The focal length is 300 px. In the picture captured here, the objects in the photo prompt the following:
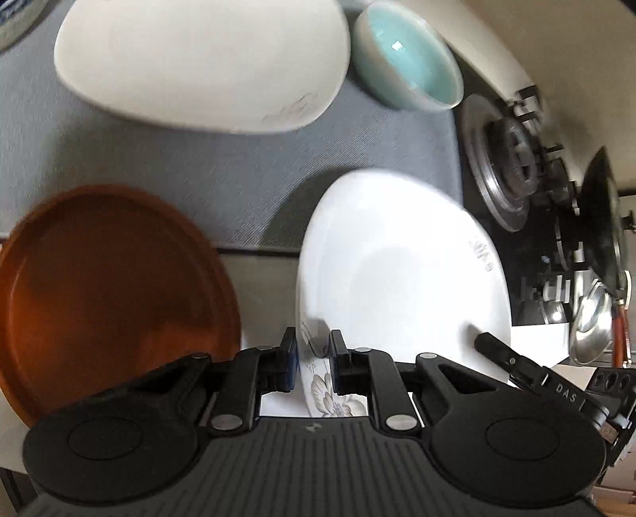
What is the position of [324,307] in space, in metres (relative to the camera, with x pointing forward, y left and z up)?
(0.162, -0.005, -0.021)

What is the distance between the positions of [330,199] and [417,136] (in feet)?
0.466

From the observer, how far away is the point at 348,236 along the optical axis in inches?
6.82

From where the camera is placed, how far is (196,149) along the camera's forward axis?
0.144m

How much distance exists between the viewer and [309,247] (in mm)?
150

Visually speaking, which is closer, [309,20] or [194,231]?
[194,231]

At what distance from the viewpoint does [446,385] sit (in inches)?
2.95

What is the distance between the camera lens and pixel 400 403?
68 mm

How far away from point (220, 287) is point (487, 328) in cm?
23.1

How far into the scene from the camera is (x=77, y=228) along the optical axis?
110 millimetres

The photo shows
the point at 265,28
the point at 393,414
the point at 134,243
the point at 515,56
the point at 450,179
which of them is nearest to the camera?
the point at 393,414

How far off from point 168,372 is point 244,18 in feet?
0.707

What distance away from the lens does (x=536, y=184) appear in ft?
1.089

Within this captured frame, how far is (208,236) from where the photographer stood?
5.82 inches

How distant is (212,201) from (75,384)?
121 mm

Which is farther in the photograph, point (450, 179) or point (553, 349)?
point (553, 349)

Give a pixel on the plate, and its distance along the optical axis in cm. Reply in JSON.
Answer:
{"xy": [402, 278], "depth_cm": 19.8}

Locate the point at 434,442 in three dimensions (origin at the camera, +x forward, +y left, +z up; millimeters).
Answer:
(51, -24, -36)
